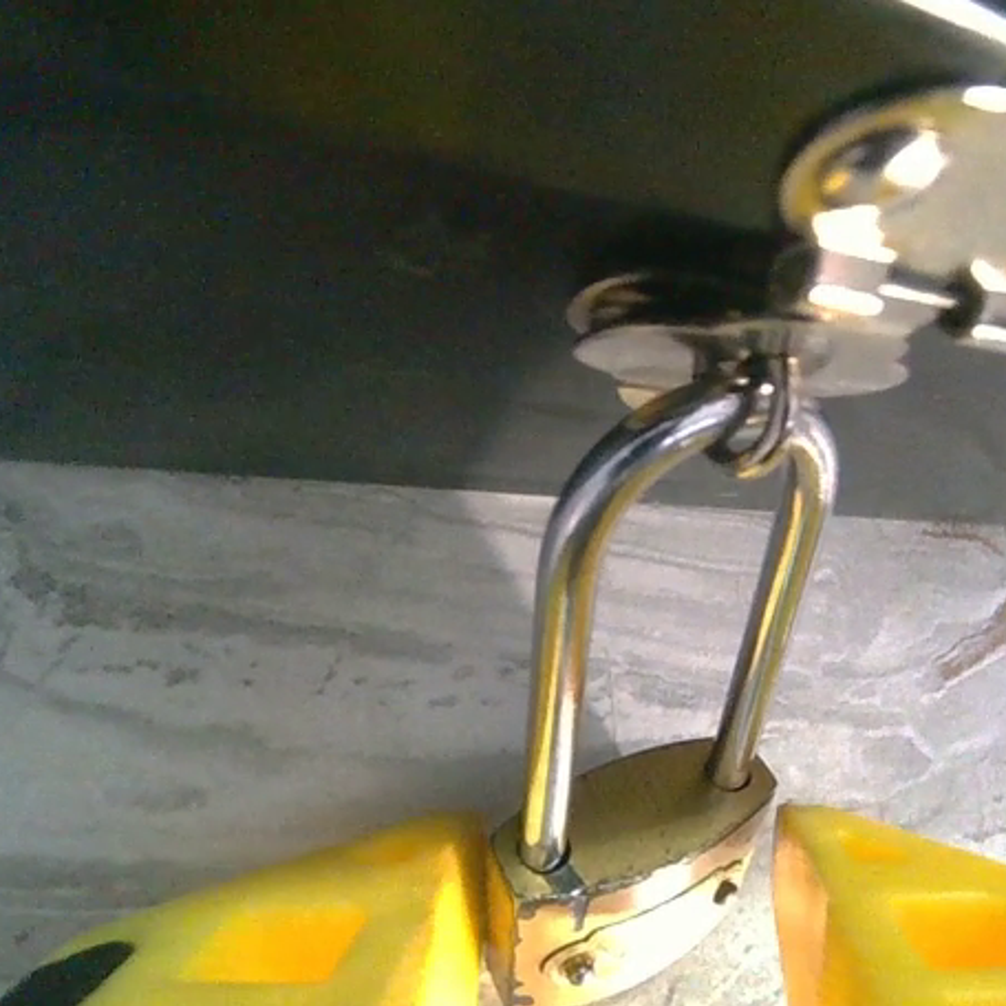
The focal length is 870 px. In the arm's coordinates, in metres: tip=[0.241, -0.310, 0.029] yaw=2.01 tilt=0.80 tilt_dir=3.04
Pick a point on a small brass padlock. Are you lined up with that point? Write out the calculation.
Small brass padlock: at (614, 876)
Where the gripper would land if lowered straight down: (625, 856)
Offset right in the image ≈ -0.008 m
Offset up in the image ≈ 0.000 m
Image right, in the arm's axes = (cos(yaw), sin(yaw)) = (cos(2.01), sin(2.01)) = (-0.425, 0.905)
Image up, in the arm's axes = (-sin(yaw), cos(yaw)) = (-0.905, -0.425)
Move = offset right × image right + offset up × image up = -0.008 × (-0.425, 0.905) + 0.000 × (-0.905, -0.425) = (0.003, -0.007) m
Goal = tip + move = (0.241, -0.310) + (0.003, -0.007) = (0.244, -0.317) m
Distance to move = √(0.003² + (-0.007)²) = 0.008 m
Lined up (within 0.02 m)? 0.008 < 0.02, so yes
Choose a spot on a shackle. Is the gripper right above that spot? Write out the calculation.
Shackle: at (698, 418)
Where the gripper would land if lowered straight down: (625, 856)
Offset right in the image ≈ -0.017 m (as if seen from straight overhead; perspective puts the point's pixel right of the landing spot)
Offset up in the image ≈ 0.034 m
Image right, in the arm's axes = (cos(yaw), sin(yaw)) = (cos(2.01), sin(2.01)) = (-0.425, 0.905)
Image up, in the arm's axes = (-sin(yaw), cos(yaw)) = (-0.905, -0.425)
Move = offset right × image right + offset up × image up = -0.017 × (-0.425, 0.905) + 0.034 × (-0.905, -0.425) = (-0.024, -0.030) m
Goal = tip + move = (0.241, -0.310) + (-0.024, -0.030) = (0.217, -0.340) m
Distance to move = √((-0.024)² + (-0.030)²) = 0.038 m
Lined up (within 0.02 m)? 0.038 ≥ 0.02, so no
